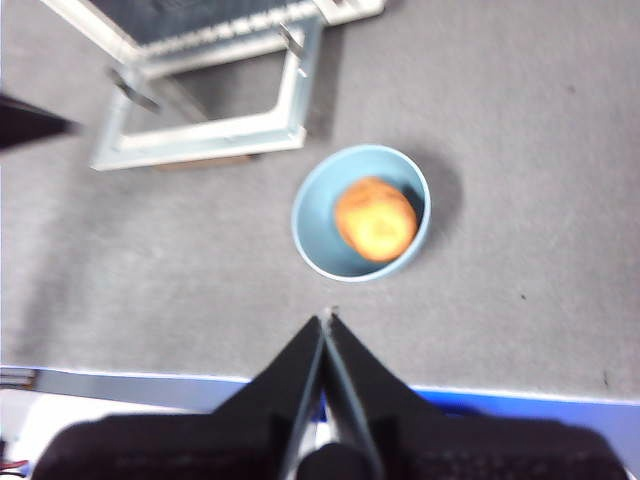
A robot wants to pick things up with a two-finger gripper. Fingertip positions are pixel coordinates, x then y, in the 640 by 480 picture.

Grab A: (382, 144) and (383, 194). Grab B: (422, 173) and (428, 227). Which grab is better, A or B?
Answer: A

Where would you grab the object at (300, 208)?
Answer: [[310, 277], [352, 237]]

